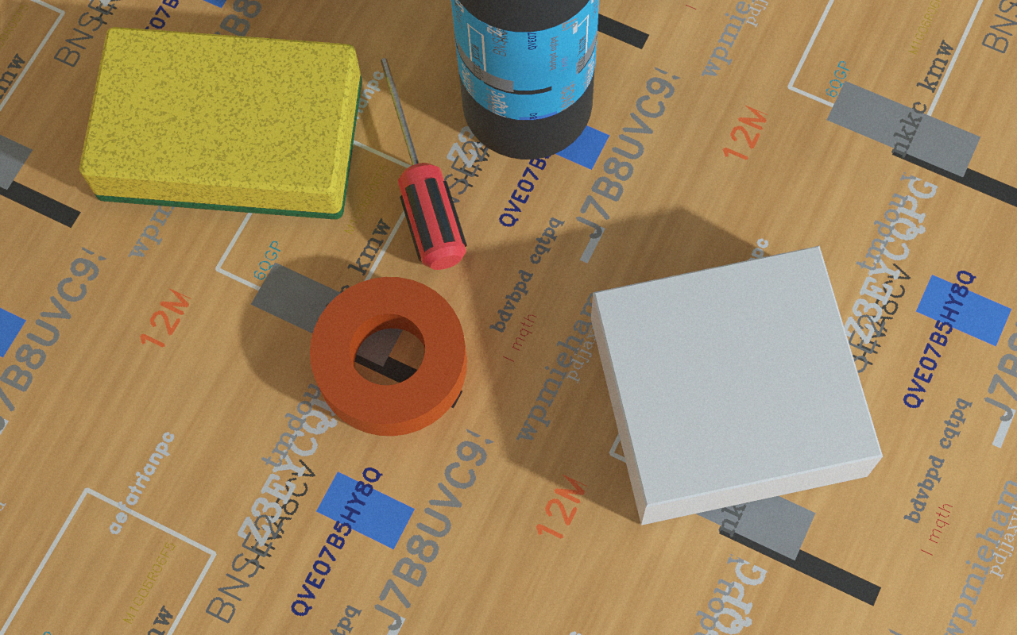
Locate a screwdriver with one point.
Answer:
(427, 202)

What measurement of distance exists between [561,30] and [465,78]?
0.244 ft

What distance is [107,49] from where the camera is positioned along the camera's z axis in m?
0.720

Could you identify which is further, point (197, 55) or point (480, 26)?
point (197, 55)

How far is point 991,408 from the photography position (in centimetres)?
68.8

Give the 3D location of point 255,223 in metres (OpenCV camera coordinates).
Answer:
(-0.113, -0.042, 0.724)

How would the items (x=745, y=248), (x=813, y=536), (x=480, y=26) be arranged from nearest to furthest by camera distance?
1. (x=480, y=26)
2. (x=813, y=536)
3. (x=745, y=248)

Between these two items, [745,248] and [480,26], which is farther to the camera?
[745,248]

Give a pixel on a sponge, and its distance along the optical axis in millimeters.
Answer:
(222, 123), 707 millimeters

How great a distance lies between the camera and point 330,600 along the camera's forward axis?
0.666 metres

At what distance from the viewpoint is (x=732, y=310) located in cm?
66.8

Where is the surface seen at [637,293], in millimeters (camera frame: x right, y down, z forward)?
(54, -10, 672)

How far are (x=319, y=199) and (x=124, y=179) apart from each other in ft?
0.280

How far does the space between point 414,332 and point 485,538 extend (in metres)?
0.095

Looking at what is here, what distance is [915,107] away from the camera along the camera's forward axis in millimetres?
736

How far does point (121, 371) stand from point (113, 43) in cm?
14.8

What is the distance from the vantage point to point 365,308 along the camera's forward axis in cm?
68.9

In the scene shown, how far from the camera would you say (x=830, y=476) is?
0.662 metres

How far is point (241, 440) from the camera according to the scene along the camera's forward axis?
0.690m
